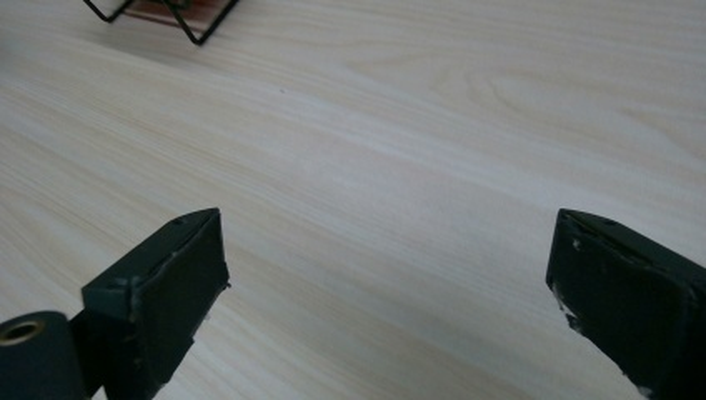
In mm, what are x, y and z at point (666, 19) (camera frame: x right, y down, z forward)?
(184, -105, 211)

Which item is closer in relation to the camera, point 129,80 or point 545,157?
point 545,157

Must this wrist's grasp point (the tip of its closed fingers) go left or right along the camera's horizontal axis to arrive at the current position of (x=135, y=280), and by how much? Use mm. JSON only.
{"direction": "left", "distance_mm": 45}

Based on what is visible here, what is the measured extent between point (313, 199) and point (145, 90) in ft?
0.554

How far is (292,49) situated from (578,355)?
0.244 m

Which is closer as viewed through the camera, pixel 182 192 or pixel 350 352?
pixel 350 352

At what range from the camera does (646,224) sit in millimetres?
163

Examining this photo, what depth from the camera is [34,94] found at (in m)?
0.291

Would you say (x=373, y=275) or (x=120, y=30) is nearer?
(x=373, y=275)

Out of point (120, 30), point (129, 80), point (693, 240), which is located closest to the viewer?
point (693, 240)

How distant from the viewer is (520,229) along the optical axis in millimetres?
172

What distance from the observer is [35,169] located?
0.828 feet

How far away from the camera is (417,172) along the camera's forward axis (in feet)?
0.641

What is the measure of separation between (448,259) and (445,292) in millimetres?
16

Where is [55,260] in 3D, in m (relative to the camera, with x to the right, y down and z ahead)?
(-0.177, 0.037, 0.215)

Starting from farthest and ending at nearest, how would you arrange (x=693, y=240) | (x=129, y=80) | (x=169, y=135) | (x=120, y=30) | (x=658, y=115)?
(x=120, y=30), (x=129, y=80), (x=169, y=135), (x=658, y=115), (x=693, y=240)

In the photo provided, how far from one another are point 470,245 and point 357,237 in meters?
0.055

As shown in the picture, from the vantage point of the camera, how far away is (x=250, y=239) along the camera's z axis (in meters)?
0.195

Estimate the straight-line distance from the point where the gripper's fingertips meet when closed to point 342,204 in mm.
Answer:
84

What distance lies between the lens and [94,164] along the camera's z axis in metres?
0.244

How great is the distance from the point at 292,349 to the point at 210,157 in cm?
12.8

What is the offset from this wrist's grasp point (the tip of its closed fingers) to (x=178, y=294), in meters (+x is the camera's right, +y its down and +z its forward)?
(-0.043, 0.012, -0.042)

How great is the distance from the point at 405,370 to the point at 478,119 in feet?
0.449

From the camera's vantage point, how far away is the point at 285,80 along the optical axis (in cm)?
24.3

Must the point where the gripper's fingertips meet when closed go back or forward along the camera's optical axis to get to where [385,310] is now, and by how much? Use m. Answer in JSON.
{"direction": "forward", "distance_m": 0.054}

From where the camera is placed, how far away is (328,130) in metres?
0.218

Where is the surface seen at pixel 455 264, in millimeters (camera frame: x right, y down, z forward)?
(48, 30, 170)
